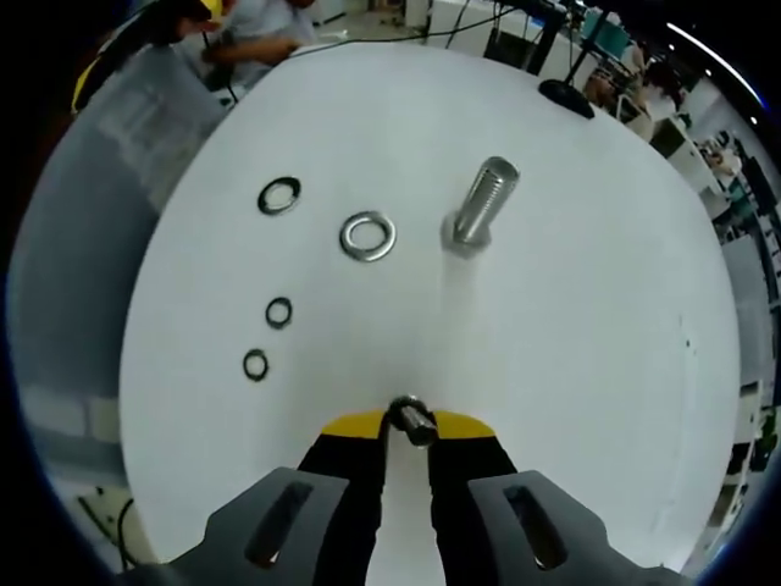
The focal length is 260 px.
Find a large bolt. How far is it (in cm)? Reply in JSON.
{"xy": [465, 228], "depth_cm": 14.1}
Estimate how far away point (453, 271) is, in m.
0.155
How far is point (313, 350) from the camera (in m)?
0.135
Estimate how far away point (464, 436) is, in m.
0.080
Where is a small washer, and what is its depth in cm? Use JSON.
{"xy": [281, 302], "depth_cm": 14.1}
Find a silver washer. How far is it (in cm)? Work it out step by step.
Pixel: (367, 255)
Opposite edges: (339, 236), (395, 236)
Size in the image = 395 − 339 = 56 px
Physical size ≈ 3.5 cm
Depth = focal length × physical size ÷ size in the image = 260 × 3.5 ÷ 56 = 16.2 cm
